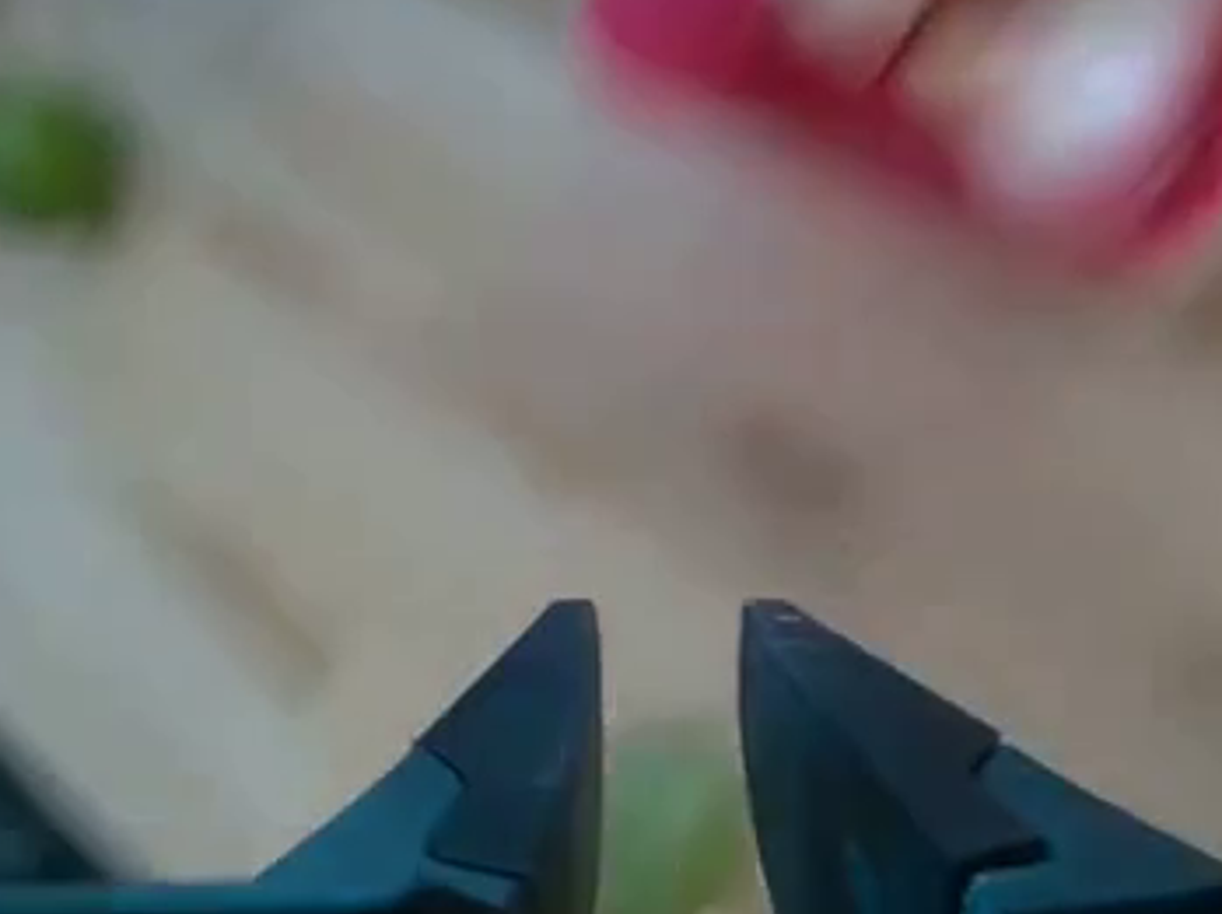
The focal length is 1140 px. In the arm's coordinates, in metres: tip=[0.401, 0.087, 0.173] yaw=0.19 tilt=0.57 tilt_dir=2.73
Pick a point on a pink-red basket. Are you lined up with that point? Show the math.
Pink-red basket: pixel (688, 33)
Going straight down, the gripper lands at: (986, 505)
Offset right in the image ≈ -0.056 m
Offset up in the image ≈ 0.104 m
Image right, in the arm's axes = (cos(yaw), sin(yaw)) = (cos(0.19), sin(0.19)) = (0.982, 0.189)
Image up, in the arm's axes = (-sin(yaw), cos(yaw)) = (-0.189, 0.982)
Move = offset right × image right + offset up × image up = -0.056 × (0.982, 0.189) + 0.104 × (-0.189, 0.982) = (-0.075, 0.092) m
Target = tip + move = (0.401, 0.087) + (-0.075, 0.092) = (0.326, 0.179) m
Distance to move = √((-0.075)² + 0.092²) = 0.119 m
Lined up (within 0.02 m)? 0.119 ≥ 0.02, so no
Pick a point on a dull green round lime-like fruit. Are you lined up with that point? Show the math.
Dull green round lime-like fruit: pixel (36, 134)
Going straight down, the gripper lands at: (986, 505)
Offset right in the image ≈ -0.279 m
Offset up in the image ≈ 0.107 m
Image right, in the arm's axes = (cos(yaw), sin(yaw)) = (cos(0.19), sin(0.19)) = (0.982, 0.189)
Image up, in the arm's axes = (-sin(yaw), cos(yaw)) = (-0.189, 0.982)
Move = offset right × image right + offset up × image up = -0.279 × (0.982, 0.189) + 0.107 × (-0.189, 0.982) = (-0.294, 0.052) m
Target = tip + move = (0.401, 0.087) + (-0.294, 0.052) = (0.107, 0.139) m
Distance to move = √((-0.294)² + 0.052²) = 0.299 m
Lined up (within 0.02 m)? 0.299 ≥ 0.02, so no
